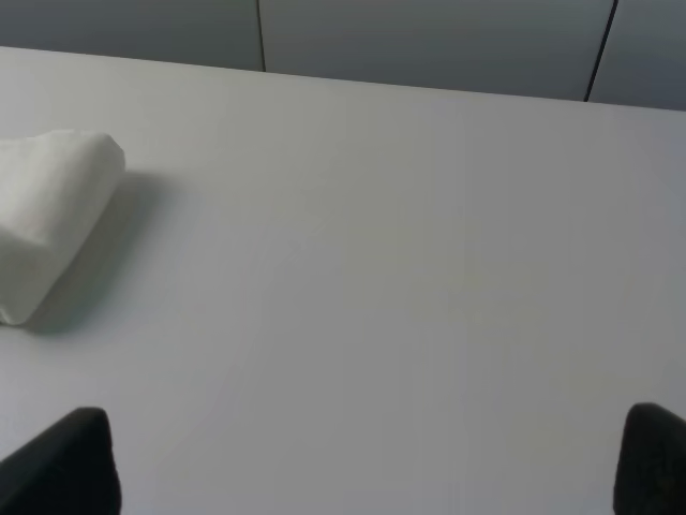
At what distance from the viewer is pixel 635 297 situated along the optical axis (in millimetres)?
471

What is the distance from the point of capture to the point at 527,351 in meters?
0.441

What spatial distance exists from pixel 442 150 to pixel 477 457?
0.293 meters

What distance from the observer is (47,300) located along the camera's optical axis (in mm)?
471

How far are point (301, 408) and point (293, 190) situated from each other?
0.208m

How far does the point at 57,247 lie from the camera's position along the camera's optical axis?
45.8 cm

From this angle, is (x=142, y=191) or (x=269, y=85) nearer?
(x=142, y=191)

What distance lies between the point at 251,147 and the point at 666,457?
0.524 metres

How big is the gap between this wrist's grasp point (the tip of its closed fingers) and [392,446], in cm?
28.9

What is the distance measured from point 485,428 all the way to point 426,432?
37 millimetres

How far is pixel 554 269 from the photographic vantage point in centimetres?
48.9

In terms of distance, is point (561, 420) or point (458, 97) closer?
point (561, 420)

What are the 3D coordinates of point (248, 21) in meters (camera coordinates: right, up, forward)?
(-0.113, 0.293, 0.795)

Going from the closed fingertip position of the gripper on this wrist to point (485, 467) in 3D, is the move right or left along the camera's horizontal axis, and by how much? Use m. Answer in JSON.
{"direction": "right", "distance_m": 0.081}

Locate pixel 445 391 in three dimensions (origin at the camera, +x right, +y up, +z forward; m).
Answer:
(0.068, -0.084, 0.421)

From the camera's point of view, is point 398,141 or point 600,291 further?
point 398,141

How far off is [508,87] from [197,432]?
0.599 m

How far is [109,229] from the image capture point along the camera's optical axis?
52.1 centimetres

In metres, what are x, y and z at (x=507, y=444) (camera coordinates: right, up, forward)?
(0.101, -0.111, 0.396)

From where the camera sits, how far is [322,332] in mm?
452

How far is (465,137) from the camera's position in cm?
59.7

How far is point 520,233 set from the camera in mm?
515

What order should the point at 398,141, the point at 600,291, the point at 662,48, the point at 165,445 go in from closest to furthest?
the point at 165,445 → the point at 600,291 → the point at 398,141 → the point at 662,48

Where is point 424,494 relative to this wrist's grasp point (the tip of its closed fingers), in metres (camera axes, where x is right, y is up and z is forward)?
(0.044, -0.103, 0.257)

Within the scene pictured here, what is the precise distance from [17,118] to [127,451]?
381mm

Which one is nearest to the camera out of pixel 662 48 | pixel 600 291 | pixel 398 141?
pixel 600 291

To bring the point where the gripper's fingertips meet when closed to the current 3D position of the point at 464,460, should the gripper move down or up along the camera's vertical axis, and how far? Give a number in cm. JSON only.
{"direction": "down", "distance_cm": 8.8}
